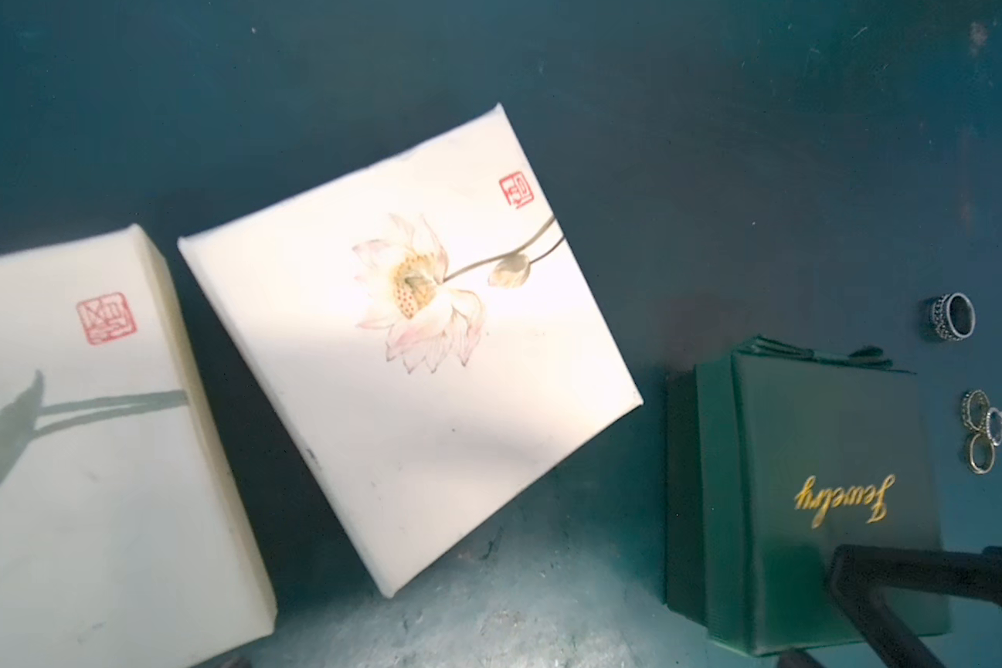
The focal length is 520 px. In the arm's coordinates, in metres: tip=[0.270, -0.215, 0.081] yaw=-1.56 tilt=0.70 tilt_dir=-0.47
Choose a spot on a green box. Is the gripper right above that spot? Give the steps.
Green box: pixel (816, 429)
Spot straight below the gripper: (432, 566)
Gap right in the image ≈ 0.114 m
Gap up in the image ≈ 0.038 m
Image right, in the arm's axes = (cos(yaw), sin(yaw)) = (cos(-1.56), sin(-1.56)) = (0.011, -1.000)
Image up, in the arm's axes = (-sin(yaw), cos(yaw)) = (1.000, 0.011)
Move = gap right × image right + gap up × image up = 0.114 × (0.011, -1.000) + 0.038 × (1.000, 0.011) = (0.039, -0.114) m
Target = tip + move = (0.270, -0.215) + (0.039, -0.114) = (0.309, -0.329) m
Distance to move = √(0.039² + (-0.114)²) = 0.120 m
Lined up (within 0.02 m)? 0.120 ≥ 0.02, so no
